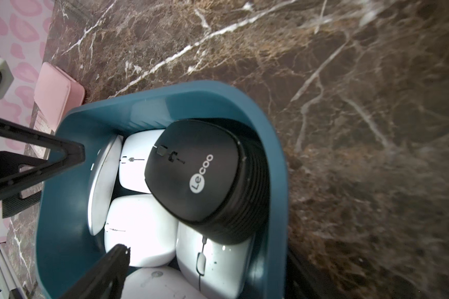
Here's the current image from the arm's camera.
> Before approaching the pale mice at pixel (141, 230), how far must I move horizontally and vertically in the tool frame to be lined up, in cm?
Left by 5.0 cm, then down by 3.1 cm.
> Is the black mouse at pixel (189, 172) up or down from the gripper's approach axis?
Up.
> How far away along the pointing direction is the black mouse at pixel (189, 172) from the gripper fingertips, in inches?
1.2 in.
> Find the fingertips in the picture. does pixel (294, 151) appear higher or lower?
Higher.
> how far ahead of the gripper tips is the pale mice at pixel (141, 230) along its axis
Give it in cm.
4.3 cm.
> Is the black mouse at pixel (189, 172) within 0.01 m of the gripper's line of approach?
No.
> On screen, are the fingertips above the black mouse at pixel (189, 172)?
No.
